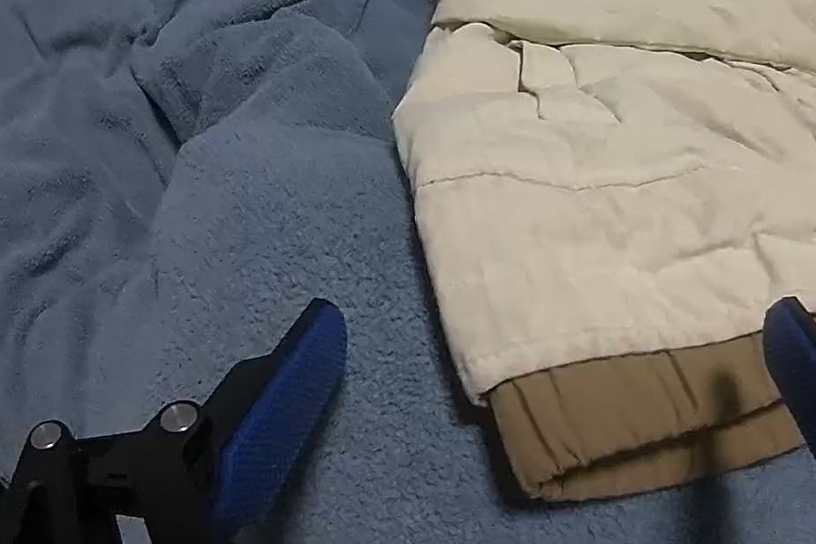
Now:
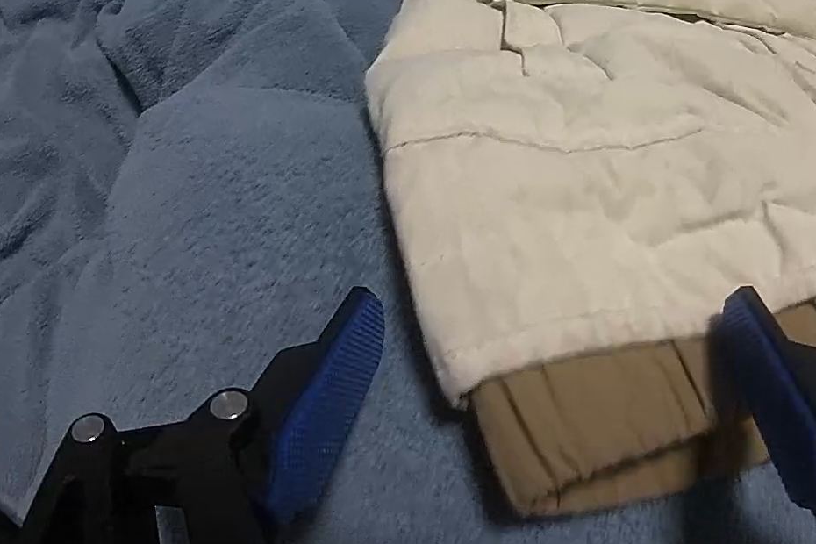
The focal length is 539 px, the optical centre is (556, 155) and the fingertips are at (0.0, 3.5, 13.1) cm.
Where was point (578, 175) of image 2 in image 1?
[586, 211]
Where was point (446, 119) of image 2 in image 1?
[468, 160]
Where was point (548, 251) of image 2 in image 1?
[557, 277]
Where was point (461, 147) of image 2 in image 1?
[482, 186]
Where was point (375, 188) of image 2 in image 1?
[406, 220]
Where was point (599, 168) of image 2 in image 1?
[605, 204]
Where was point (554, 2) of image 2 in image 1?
[569, 42]
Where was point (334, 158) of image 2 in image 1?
[368, 193]
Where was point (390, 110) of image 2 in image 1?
[417, 151]
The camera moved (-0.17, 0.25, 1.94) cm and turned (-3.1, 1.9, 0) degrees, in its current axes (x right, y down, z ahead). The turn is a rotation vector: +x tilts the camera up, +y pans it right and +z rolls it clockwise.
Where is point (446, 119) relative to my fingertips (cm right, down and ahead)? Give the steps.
Same point in image 1: (468, 160)
Lens distortion: small
With the camera's turn undone = (468, 160) rotated by (3.1, -1.9, 0) degrees = (449, 131)
Disparity in y = 131 - 119 = 12 px
Pixels from centre = 131 - 155 = -24 px
Depth = (focal length * move down - pixels from centre * move ahead) / disparity = (539 * 0.25 - (-24) * 1.94) / 12 = (134.75 - (-46.56)) / 12 = 181.31 / 12 = 15.1 cm
Right of the camera = (x - centre x) * depth / focal length = (446 - 556) * 15.1 / 539 = -3.1 cm
Down from the camera = (y - centre y) * depth / focal length = (119 - 155) * 15.1 / 539 = -1.0 cm
Offset = (right, down, depth) - fingertips = (-3.1, -1.0, 15.1) - (0.0, 3.5, 13.1) = (-3.1, -4.5, 2.0) cm
Is that point where the fingertips would close? no
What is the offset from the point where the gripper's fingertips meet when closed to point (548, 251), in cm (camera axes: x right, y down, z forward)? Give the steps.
Same point in image 1: (557, 277)
Lens distortion: small
With the camera's turn undone = (557, 277) rotated by (3.1, -1.9, 0) degrees = (539, 247)
Disparity in x = 539 - 548 = -9 px, too small to triangulate
Depth ≈ 11.8 cm
Right of the camera = (x - centre x) * depth / focal length = (548 - 556) * 11.8 / 539 = -0.2 cm
Down from the camera = (y - centre y) * depth / focal length = (251 - 155) * 11.8 / 539 = 2.1 cm
Offset = (right, down, depth) - fingertips = (-0.2, 2.1, 11.8) - (0.0, 3.5, 13.1) = (-0.2, -1.4, -1.3) cm
Is that point where the fingertips would close? maybe
